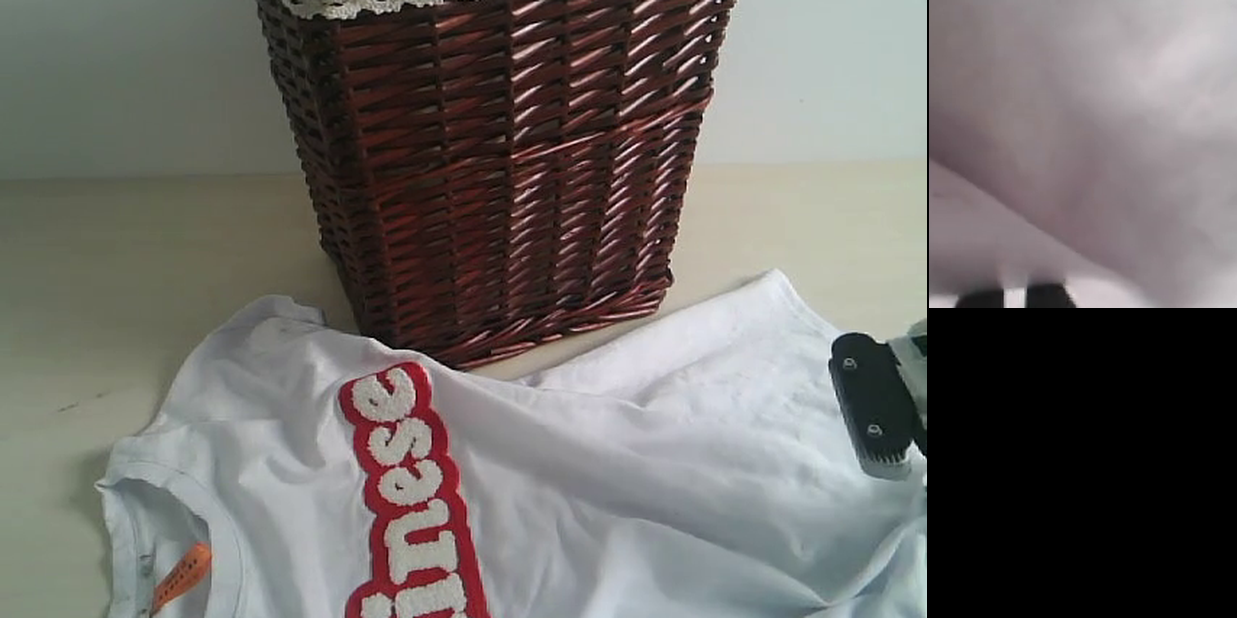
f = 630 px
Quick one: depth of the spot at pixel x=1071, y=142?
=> 13.3 centimeters
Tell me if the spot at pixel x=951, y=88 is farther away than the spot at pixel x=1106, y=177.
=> No
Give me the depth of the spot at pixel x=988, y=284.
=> 11.1 centimeters
